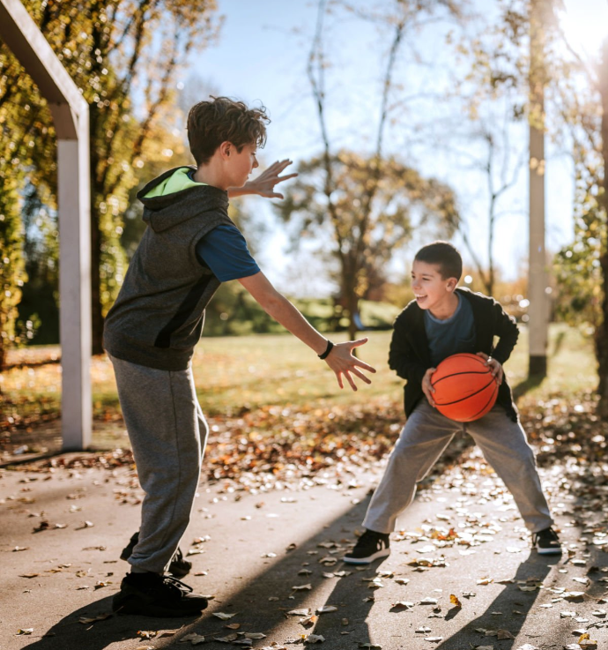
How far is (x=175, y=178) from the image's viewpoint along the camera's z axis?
3.49 m

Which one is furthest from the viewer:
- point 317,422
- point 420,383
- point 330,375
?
point 330,375

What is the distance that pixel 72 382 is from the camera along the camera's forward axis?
25.3 feet

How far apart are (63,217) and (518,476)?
545cm

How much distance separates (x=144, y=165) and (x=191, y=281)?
83.0 ft

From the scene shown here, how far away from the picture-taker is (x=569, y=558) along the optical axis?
4.40 meters

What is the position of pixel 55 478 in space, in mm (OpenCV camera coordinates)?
(-2359, 1453, 6797)

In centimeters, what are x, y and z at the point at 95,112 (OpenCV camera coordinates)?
(-517, -527, 1778)

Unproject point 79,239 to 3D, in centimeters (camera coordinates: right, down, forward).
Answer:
(-238, -91, 762)

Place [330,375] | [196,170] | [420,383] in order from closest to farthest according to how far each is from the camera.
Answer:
1. [196,170]
2. [420,383]
3. [330,375]

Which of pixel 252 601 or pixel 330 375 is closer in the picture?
pixel 252 601

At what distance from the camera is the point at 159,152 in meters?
23.0

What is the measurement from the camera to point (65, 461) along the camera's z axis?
751cm

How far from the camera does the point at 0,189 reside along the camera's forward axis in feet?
37.6

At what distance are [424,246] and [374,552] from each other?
1932 mm

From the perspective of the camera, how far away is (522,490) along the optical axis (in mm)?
4469

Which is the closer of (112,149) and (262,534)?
(262,534)

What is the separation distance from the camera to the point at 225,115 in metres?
3.37

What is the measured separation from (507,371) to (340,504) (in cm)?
1146

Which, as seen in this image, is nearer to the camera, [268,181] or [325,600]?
[325,600]

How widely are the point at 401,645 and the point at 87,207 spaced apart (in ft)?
20.1

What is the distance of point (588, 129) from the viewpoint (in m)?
11.5

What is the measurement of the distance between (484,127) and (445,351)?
17.6 m
